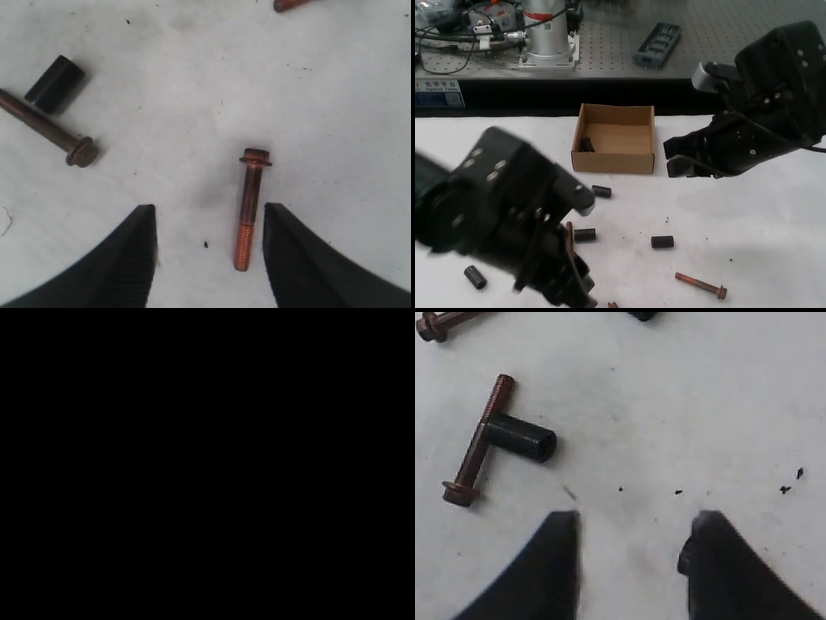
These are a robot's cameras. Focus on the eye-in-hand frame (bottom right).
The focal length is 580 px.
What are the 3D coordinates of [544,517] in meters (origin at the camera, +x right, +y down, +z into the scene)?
(-0.039, 0.026, 0.305)

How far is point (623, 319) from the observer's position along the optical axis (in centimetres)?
30.3

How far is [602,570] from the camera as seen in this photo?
29.1 centimetres

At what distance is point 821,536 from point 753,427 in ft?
0.185

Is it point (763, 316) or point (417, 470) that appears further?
point (417, 470)

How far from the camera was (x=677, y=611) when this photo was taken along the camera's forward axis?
0.902 ft

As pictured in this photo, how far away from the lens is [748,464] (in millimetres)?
270

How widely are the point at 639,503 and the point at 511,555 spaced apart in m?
0.075

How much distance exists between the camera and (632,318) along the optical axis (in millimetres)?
301

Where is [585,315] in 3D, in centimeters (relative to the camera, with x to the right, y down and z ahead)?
(-2.0, -8.3, 31.2)

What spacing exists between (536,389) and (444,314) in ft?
0.245

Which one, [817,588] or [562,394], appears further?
[562,394]

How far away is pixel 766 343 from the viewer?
0.895 ft

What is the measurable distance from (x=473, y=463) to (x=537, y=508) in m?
0.043

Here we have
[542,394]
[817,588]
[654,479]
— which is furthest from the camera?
[542,394]

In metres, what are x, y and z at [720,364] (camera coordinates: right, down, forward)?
(0.049, -0.050, 0.280)

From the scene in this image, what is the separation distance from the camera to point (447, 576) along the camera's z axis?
324 millimetres

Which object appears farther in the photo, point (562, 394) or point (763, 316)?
point (562, 394)

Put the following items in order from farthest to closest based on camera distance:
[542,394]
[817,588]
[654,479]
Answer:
[542,394]
[654,479]
[817,588]

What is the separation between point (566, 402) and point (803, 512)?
5.22 inches

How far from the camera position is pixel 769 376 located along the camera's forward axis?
0.887ft

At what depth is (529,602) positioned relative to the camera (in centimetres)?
8.4

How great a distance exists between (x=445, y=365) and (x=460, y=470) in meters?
0.069
